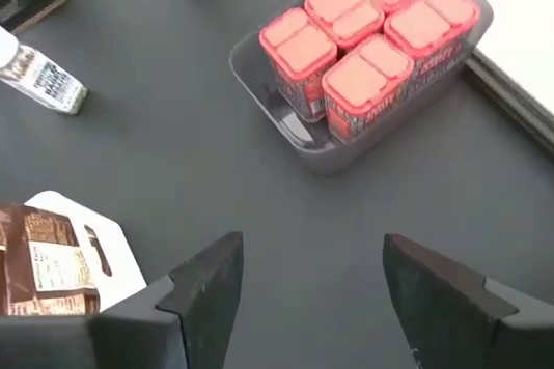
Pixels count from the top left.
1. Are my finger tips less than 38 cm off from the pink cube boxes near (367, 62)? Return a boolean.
True
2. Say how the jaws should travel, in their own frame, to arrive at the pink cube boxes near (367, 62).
Right: 5.5 cm / up: 5.6 cm / forward: 18.9 cm
